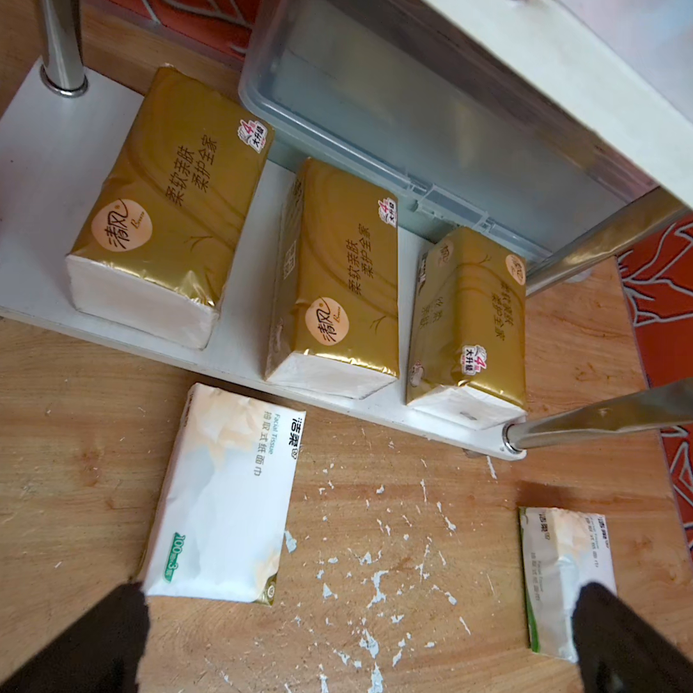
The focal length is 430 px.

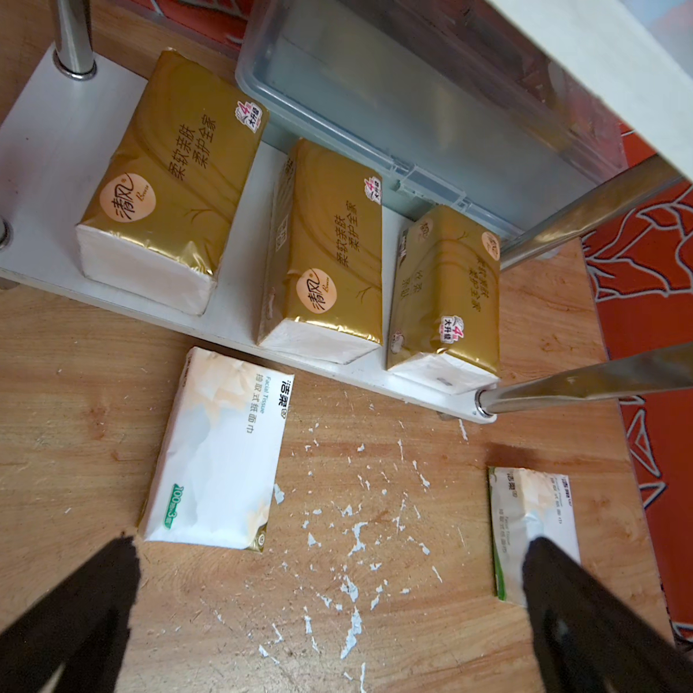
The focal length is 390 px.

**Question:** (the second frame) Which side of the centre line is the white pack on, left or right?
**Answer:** left

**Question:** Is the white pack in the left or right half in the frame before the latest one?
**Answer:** left

